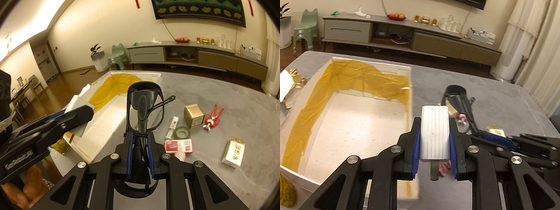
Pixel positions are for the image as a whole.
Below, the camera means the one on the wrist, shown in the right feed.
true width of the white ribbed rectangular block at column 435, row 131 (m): 0.020
